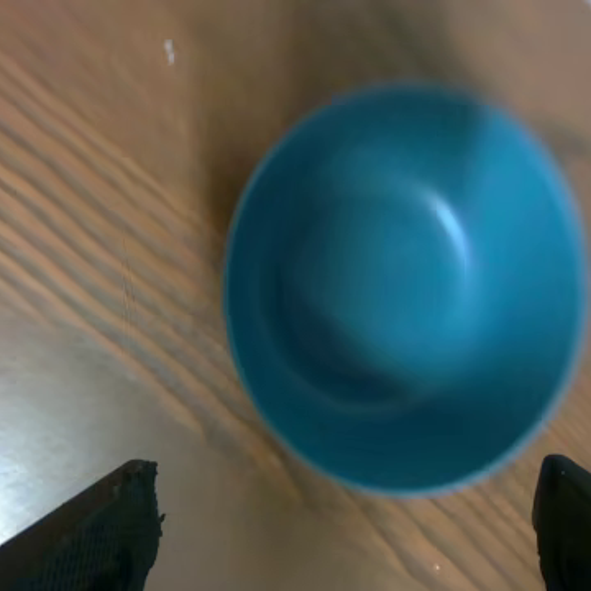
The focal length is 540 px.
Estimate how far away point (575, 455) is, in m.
0.332
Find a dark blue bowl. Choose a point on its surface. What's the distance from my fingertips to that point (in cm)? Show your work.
Where the fingertips would meet: pixel (329, 485), depth ≈ 9.5 cm
Dark blue bowl: pixel (406, 260), depth ≈ 28.5 cm
Forward = object depth − fingertip depth = 28.5 − 9.5 = 19.0 cm
Right of the fingertips ≈ 3.9 cm
Down from the fingertips ≈ -5.3 cm
Total distance = √(forward² + right² + down²) = √(19.0² + 3.9² + (-5.3)²) = 20.1 cm
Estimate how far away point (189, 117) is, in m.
0.247
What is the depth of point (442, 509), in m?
0.297
